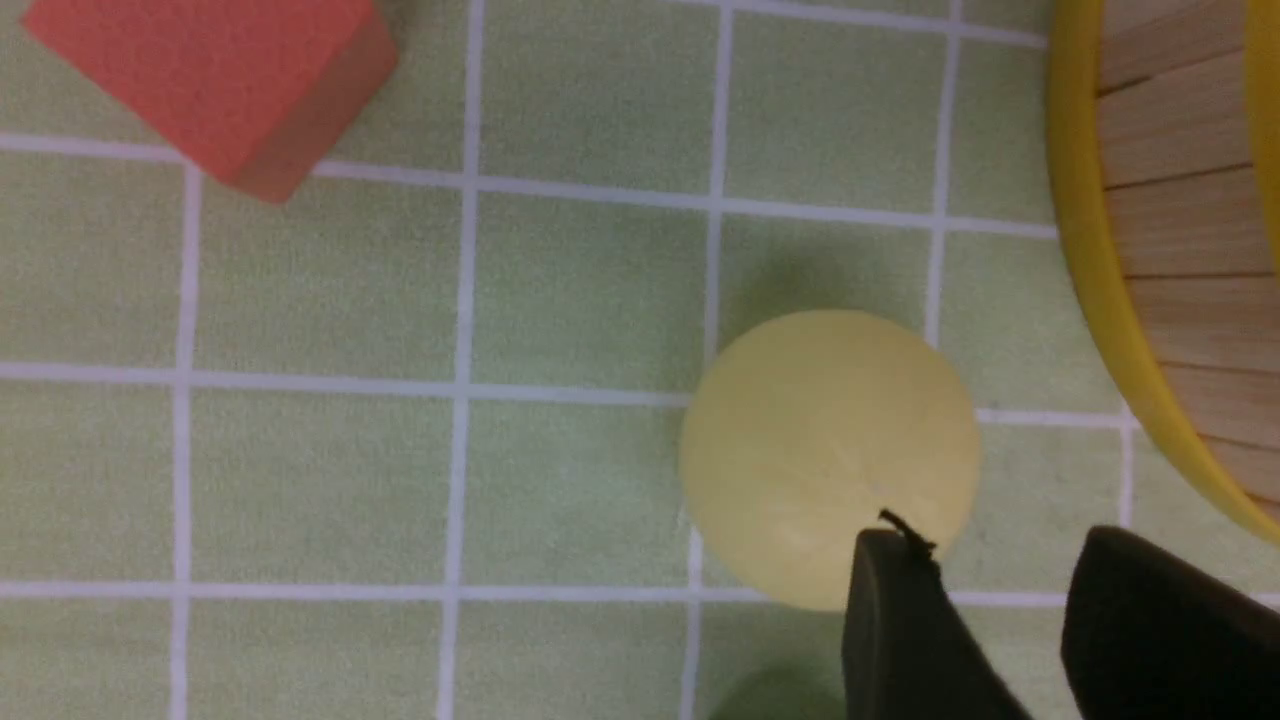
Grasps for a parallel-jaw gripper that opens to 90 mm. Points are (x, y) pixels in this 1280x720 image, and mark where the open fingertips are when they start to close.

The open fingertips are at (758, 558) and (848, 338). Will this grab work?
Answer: No

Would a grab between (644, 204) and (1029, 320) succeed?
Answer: No

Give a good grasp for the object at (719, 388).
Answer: [[745, 639], [862, 258]]

